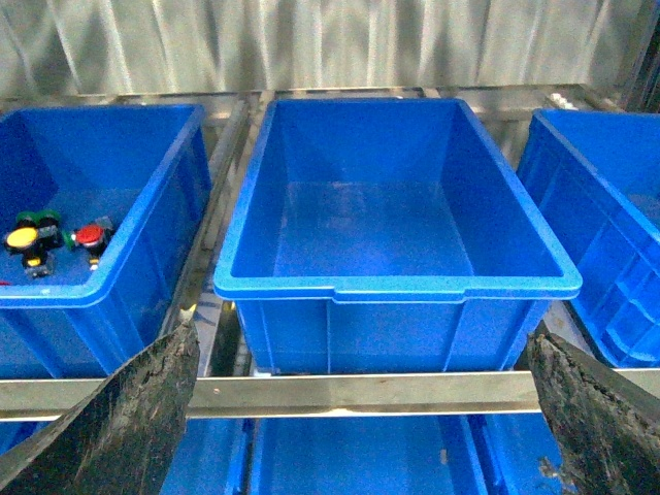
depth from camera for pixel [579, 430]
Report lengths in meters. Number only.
0.081

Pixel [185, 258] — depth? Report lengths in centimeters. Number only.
62.2

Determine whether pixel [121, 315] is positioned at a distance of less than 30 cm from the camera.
nope

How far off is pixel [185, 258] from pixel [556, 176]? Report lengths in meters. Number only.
0.587

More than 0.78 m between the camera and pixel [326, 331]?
nope

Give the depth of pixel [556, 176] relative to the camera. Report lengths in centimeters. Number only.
63.7

